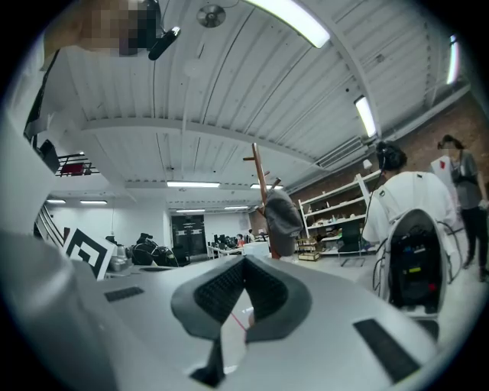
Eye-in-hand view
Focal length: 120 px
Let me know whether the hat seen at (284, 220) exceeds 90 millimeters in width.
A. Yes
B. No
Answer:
A. Yes
